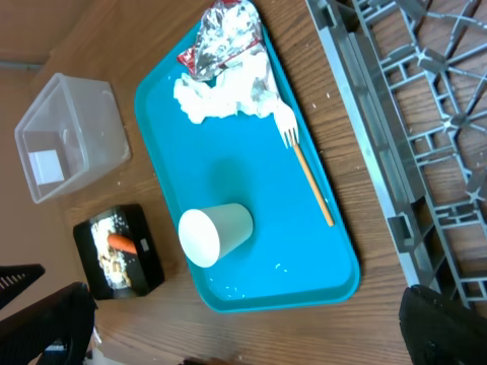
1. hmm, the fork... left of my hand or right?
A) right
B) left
A) right
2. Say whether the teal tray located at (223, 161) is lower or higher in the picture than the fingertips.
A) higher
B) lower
A) higher
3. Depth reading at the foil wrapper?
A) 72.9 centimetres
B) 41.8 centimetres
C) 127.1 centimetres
B) 41.8 centimetres
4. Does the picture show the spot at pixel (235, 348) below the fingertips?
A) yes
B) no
A) yes
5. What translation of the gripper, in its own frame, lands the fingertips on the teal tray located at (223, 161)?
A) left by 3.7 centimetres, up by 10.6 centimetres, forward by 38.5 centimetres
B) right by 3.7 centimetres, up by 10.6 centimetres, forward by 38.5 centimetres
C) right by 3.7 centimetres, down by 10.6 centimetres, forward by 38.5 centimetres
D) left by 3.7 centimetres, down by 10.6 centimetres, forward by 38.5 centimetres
D) left by 3.7 centimetres, down by 10.6 centimetres, forward by 38.5 centimetres
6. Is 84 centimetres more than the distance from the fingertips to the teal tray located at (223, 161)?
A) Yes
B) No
A) Yes
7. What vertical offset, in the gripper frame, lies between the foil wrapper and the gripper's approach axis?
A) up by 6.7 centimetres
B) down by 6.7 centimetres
A) up by 6.7 centimetres
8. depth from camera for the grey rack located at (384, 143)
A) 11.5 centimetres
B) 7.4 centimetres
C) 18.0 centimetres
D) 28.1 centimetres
D) 28.1 centimetres
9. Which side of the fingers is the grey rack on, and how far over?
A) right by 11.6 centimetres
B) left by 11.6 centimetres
A) right by 11.6 centimetres
